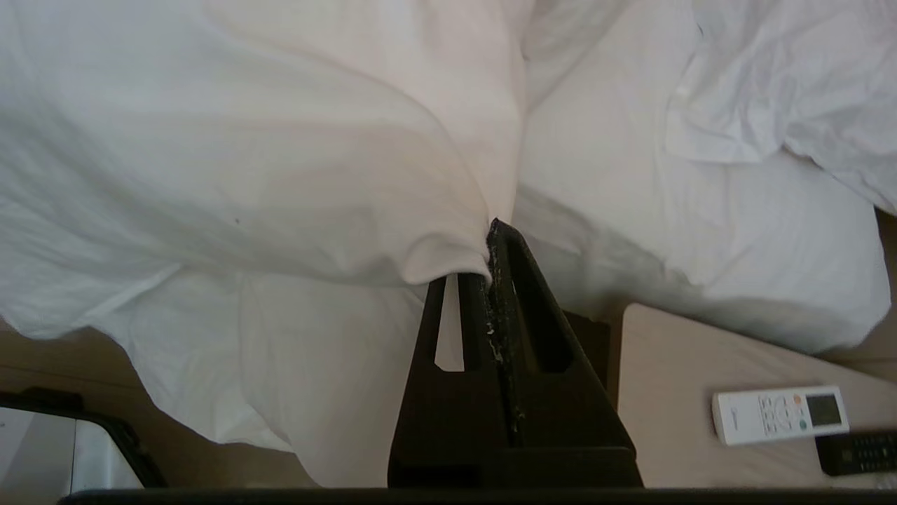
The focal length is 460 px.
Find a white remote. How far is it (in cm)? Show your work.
Pixel: (771, 414)
Edges: (777, 389), (782, 438)
Apparent size = √((782 - 777)² + (438 - 389)²) = 49 px
Actual size ≈ 5.0 cm
Distance = focal length · actual size / apparent size = 460 · 5.0 / 49 = 46.9 cm
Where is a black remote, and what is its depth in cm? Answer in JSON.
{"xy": [855, 453], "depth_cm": 51.4}
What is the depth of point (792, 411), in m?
0.491
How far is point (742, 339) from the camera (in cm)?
52.3
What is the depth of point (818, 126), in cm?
44.1
